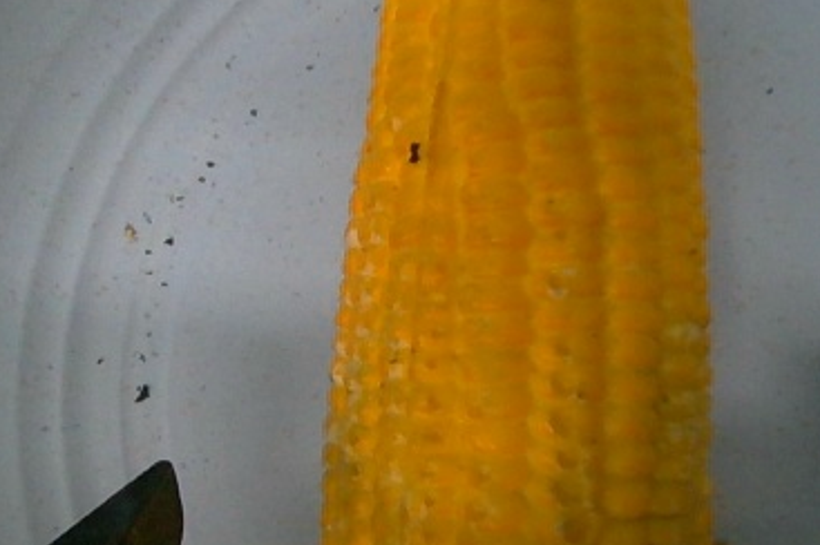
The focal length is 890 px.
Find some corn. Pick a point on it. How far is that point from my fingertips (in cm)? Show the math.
Where the fingertips would meet: pixel (526, 485), depth ≈ 10.0 cm
Corn: pixel (517, 543), depth ≈ 9.4 cm
Ahead = object depth − fingertip depth = 9.4 − 10.0 = -0.6 cm
Right of the fingertips ≈ -0.2 cm
Down from the fingertips ≈ 0.5 cm
Distance = √(ahead² + right² + down²) = √((-0.6)² + (-0.2)² + 0.5²) = 0.8 cm
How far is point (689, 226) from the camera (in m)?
0.10
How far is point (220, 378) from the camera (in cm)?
14.3
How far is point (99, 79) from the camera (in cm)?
13.9
